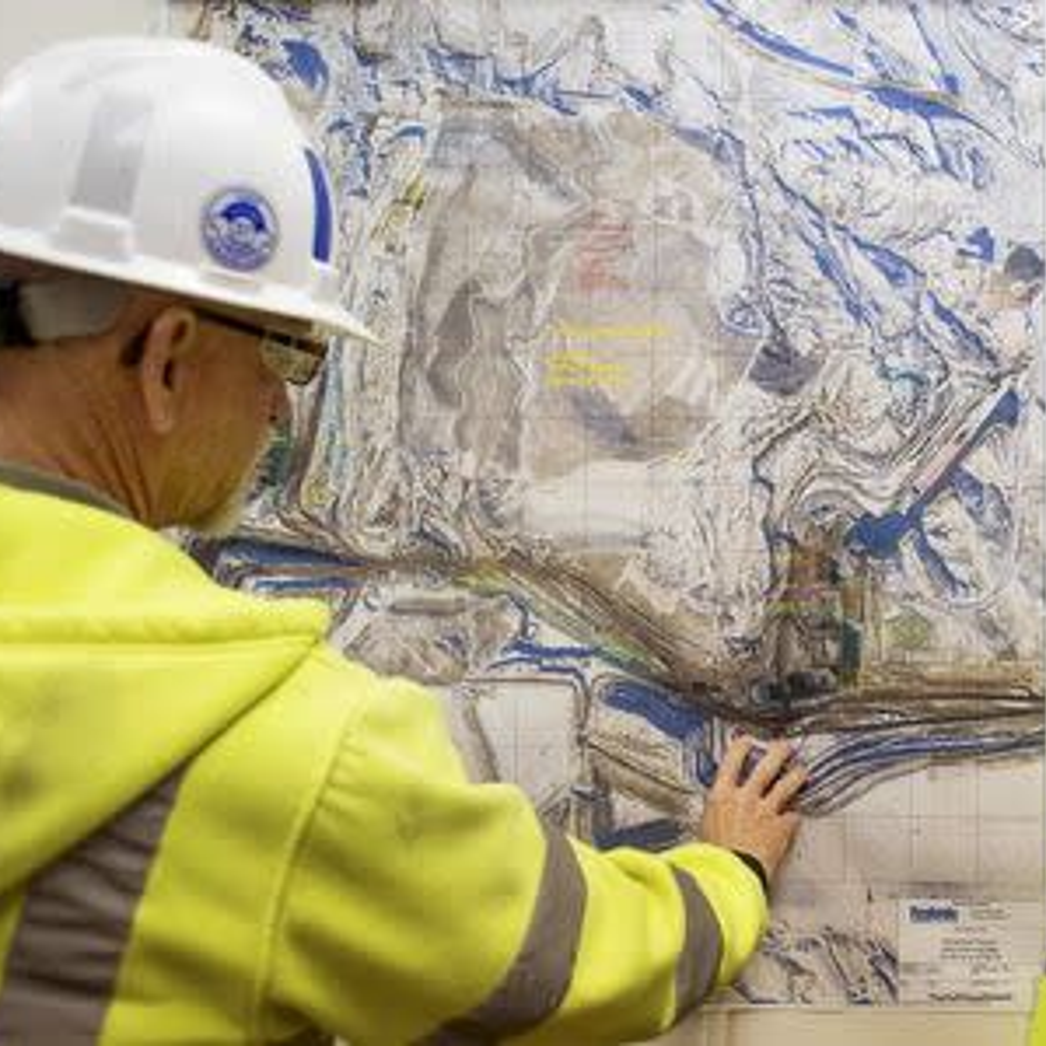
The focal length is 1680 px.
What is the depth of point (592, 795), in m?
1.74
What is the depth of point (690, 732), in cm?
172.2
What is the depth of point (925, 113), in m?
1.69
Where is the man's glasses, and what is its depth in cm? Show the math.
Position in the image: (278, 348)
Edge pixels: (197, 309), (316, 369)
Size in the image = √((316 − 197)² + (369 − 309)²) = 133 px
Physical size ≈ 10.3 cm
Distance from the camera = focal length × physical size / size in the image = 1680 × 10.3 / 133 = 130.1 cm
